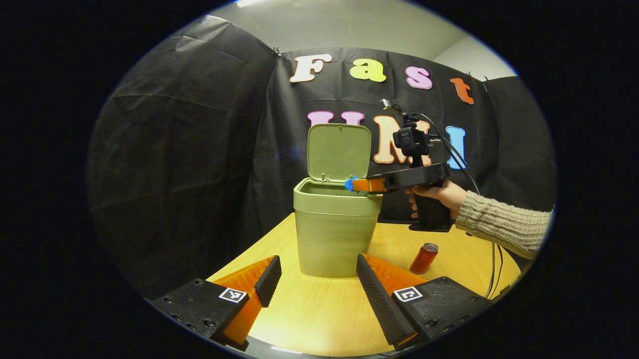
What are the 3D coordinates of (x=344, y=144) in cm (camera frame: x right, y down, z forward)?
(7.3, -11.8, 43.8)

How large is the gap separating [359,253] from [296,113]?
845 mm

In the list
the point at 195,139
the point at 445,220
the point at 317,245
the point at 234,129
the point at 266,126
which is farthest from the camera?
the point at 266,126

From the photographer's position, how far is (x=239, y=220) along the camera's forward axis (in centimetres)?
83.5

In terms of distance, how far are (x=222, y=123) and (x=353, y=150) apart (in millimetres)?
591

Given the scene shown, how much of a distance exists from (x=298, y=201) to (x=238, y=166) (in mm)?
620

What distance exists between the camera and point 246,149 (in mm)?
807

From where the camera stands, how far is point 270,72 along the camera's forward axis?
782mm

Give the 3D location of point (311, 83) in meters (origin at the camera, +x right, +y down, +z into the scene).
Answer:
(-0.045, -0.663, 0.779)

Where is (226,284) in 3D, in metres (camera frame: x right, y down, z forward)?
(-0.063, 0.081, 0.071)

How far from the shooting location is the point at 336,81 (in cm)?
74.7

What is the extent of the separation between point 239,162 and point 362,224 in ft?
2.382

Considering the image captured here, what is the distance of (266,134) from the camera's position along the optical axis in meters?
0.883

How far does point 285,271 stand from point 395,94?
3.523 ft

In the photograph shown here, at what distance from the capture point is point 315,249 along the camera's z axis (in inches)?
13.50

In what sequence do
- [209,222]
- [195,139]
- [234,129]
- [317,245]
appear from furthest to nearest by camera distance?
[234,129], [209,222], [195,139], [317,245]

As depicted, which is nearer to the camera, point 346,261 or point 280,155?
point 346,261

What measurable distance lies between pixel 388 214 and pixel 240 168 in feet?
2.904

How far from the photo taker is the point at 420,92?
2.143 feet

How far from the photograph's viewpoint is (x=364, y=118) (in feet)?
2.502

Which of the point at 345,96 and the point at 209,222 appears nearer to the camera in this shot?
the point at 209,222

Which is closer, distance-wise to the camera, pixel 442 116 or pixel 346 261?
pixel 346 261

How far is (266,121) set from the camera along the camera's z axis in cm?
87.0
